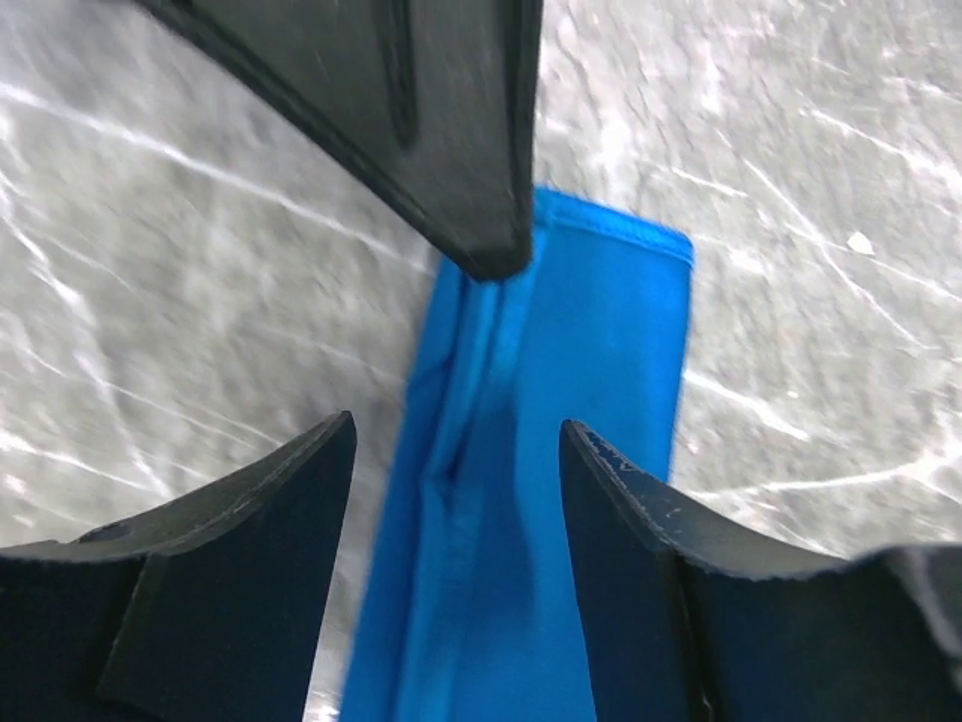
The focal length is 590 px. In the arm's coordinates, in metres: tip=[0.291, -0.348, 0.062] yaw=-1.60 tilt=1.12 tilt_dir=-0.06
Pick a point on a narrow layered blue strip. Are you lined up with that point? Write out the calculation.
Narrow layered blue strip: pixel (469, 627)
Spot straight below the gripper: (452, 447)
Error right in the image ≈ 0.007 m
Error up in the image ≈ -0.053 m
Image right, in the arm's axes = (cos(yaw), sin(yaw)) = (cos(-1.60), sin(-1.60)) = (-0.029, -1.000)
Image up, in the arm's axes = (-sin(yaw), cos(yaw)) = (1.000, -0.029)
Move = error right × image right + error up × image up = 0.007 × (-0.029, -1.000) + (-0.053) × (1.000, -0.029) = (-0.053, -0.005) m
Target = tip + move = (0.291, -0.348) + (-0.053, -0.005) = (0.238, -0.353) m
Length of the move = √((-0.053)² + (-0.005)²) = 0.053 m
Lined up (within 0.02 m)? 0.053 ≥ 0.02, so no
